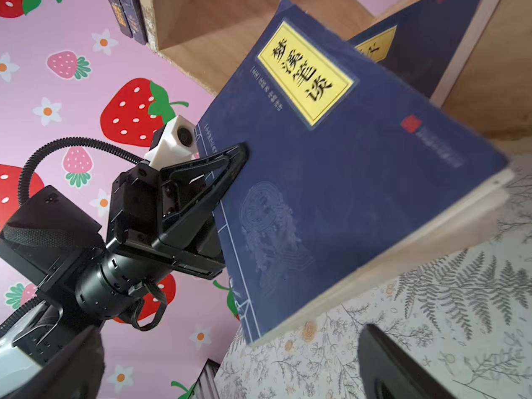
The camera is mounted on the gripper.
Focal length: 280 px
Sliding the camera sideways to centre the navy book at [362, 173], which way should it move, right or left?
right

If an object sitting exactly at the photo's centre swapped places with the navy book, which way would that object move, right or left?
right

